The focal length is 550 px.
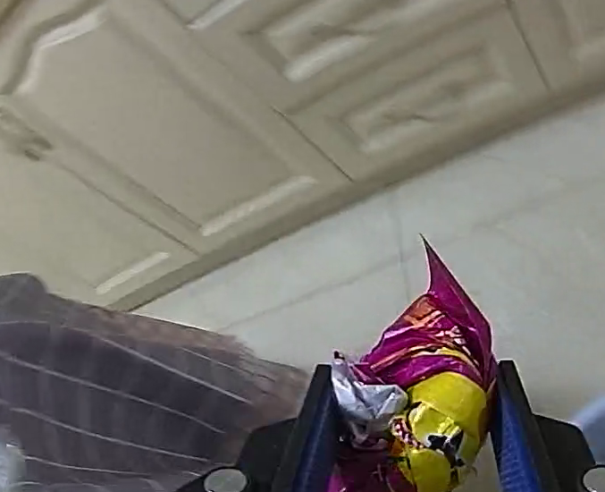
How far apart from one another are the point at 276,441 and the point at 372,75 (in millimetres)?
804

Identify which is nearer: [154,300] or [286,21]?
[286,21]

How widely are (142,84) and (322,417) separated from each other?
2.714 ft

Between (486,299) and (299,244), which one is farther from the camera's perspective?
(299,244)

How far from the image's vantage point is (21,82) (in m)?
0.804

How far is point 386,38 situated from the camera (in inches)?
30.33

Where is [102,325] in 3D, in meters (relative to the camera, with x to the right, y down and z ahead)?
(-0.161, 0.061, 0.416)

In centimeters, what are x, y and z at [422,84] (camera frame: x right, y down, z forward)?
(18.7, -26.1, 84.7)

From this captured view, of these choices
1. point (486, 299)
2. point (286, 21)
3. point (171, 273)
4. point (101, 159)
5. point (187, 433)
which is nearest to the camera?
point (187, 433)

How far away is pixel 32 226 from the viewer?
3.702 ft

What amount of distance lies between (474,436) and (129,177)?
1.000 meters

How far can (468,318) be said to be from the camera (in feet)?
0.388

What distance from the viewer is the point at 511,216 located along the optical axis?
900 millimetres

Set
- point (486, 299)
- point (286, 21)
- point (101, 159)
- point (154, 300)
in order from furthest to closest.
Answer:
point (154, 300)
point (101, 159)
point (486, 299)
point (286, 21)

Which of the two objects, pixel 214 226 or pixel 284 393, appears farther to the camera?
pixel 214 226

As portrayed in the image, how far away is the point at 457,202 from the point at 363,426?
0.924 m

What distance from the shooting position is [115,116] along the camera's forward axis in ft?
2.903

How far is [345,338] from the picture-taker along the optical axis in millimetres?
1007

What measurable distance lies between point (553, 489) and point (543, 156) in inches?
36.99

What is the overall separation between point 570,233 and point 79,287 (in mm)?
1154

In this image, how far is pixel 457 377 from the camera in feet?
0.343

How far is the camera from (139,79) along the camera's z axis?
32.35 inches

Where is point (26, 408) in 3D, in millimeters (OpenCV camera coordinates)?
(-184, 102, 316)
